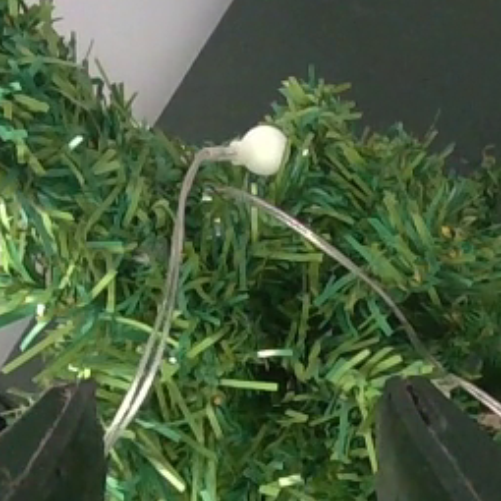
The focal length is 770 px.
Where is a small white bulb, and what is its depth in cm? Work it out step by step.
Pixel: (262, 148)
Endpoints: (234, 150), (287, 150)
Size in the image = 287 - 234 = 53 px
Actual size ~ 1.6 cm
Distance = focal length * actual size / size in the image = 770 * 1.6 / 53 = 23.2 cm
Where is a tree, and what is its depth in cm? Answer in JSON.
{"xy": [246, 344], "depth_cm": 20.9}
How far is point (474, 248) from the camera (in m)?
0.202
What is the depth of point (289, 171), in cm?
23.9
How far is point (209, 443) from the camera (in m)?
0.200
